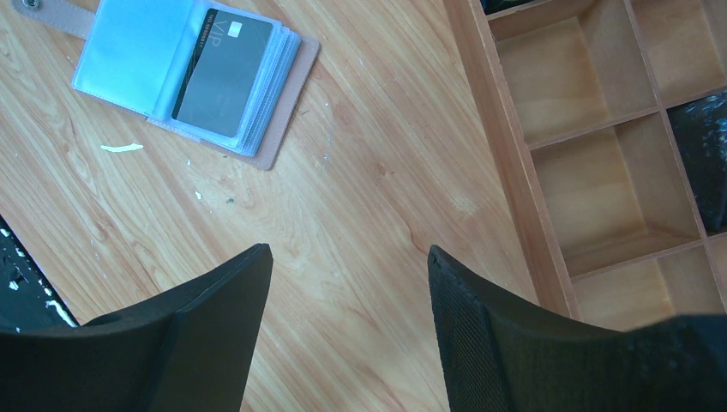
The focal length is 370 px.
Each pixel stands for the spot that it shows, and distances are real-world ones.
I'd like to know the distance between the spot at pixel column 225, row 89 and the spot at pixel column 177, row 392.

Around 22.7 centimeters

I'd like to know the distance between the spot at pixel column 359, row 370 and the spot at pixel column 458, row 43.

Around 25.2 centimeters

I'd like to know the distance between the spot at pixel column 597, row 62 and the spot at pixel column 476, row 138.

Around 9.8 centimeters

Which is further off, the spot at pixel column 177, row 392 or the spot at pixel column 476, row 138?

The spot at pixel column 476, row 138

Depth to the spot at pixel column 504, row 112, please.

Around 22.3 centimeters

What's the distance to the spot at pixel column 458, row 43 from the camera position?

Around 26.8 centimeters

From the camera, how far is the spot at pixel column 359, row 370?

Around 27.4 centimeters

